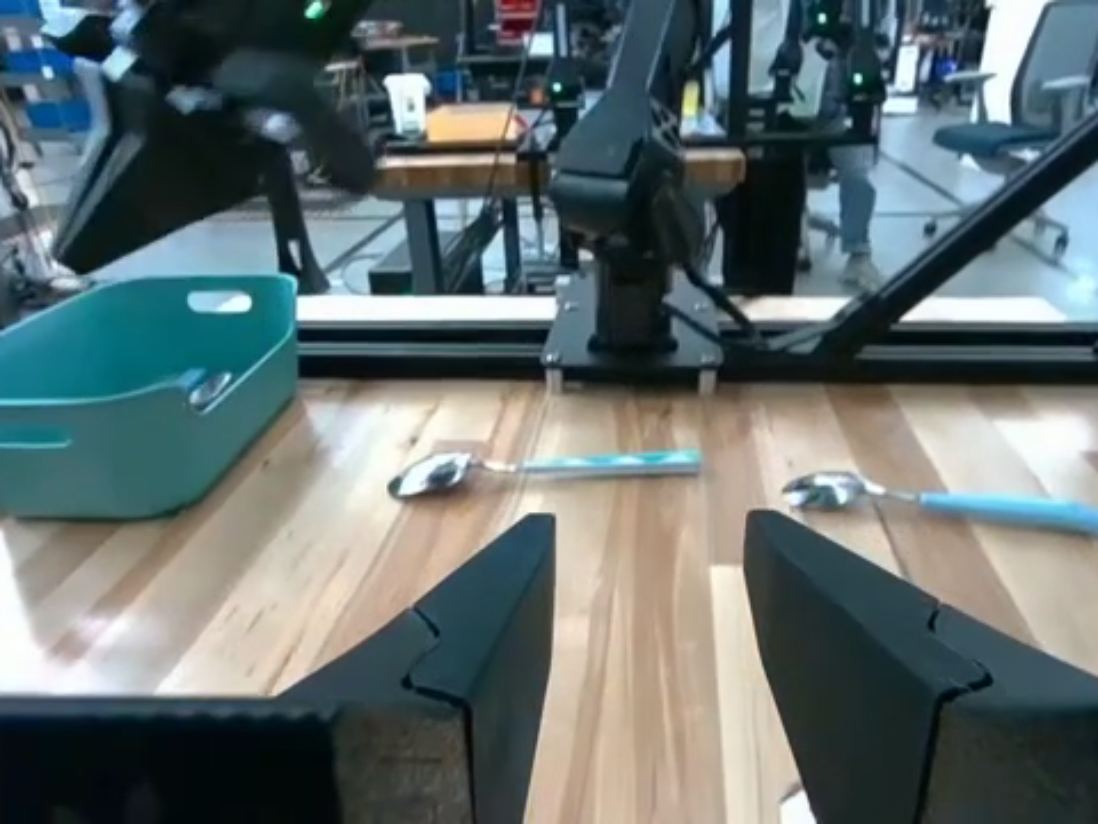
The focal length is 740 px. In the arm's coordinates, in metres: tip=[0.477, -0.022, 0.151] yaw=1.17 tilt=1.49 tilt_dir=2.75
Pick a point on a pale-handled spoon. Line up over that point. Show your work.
Pale-handled spoon: pixel (824, 490)
Going straight down, the gripper lands: below the picture
Error right in the picture ≈ 0.108 m
Error up in the picture ≈ 0.251 m
Picture right, in the arm's axes = (cos(yaw), sin(yaw)) = (cos(1.17), sin(1.17)) = (0.390, 0.921)
Picture up, in the arm's axes = (-sin(yaw), cos(yaw)) = (-0.921, 0.390)
Move = error right × picture right + error up × picture up = 0.108 × (0.390, 0.921) + 0.251 × (-0.921, 0.390) = (-0.189, 0.197) m
Goal = tip + move = (0.477, -0.022) + (-0.189, 0.197) = (0.288, 0.175) m
Distance to move = √((-0.189)² + 0.197²) = 0.273 m
Already lined up (within 0.02 m)? 0.273 ≥ 0.02, so no
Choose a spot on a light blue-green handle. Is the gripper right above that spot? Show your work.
Light blue-green handle: pixel (1041, 513)
Going straight down, the gripper lands: below the picture
Error right in the picture ≈ 0.208 m
Error up in the picture ≈ 0.223 m
Picture right, in the arm's axes = (cos(yaw), sin(yaw)) = (cos(1.17), sin(1.17)) = (0.390, 0.921)
Picture up, in the arm's axes = (-sin(yaw), cos(yaw)) = (-0.921, 0.390)
Move = error right × picture right + error up × picture up = 0.208 × (0.390, 0.921) + 0.223 × (-0.921, 0.390) = (-0.124, 0.279) m
Goal = tip + move = (0.477, -0.022) + (-0.124, 0.279) = (0.353, 0.257) m
Distance to move = √((-0.124)² + 0.279²) = 0.305 m
Lined up (within 0.02 m)? 0.305 ≥ 0.02, so no
